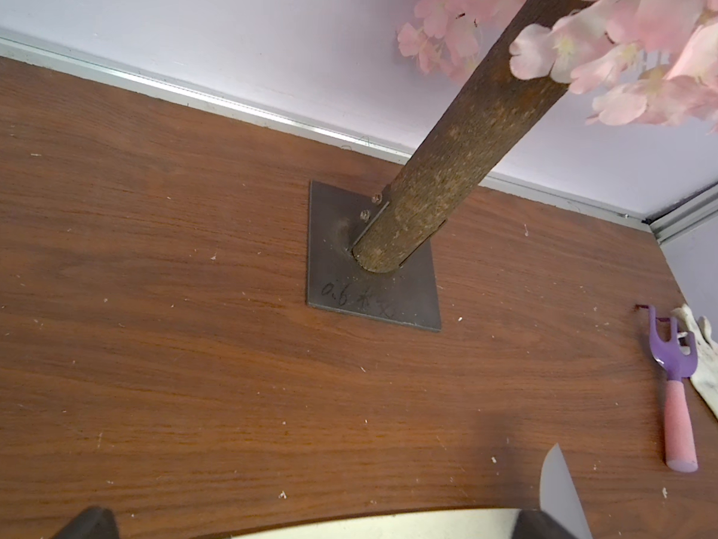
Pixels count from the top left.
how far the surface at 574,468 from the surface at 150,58 57.0 cm
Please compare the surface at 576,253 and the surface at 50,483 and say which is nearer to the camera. the surface at 50,483
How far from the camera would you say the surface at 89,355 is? 26.2 cm
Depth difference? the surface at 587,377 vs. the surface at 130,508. 24.5 cm
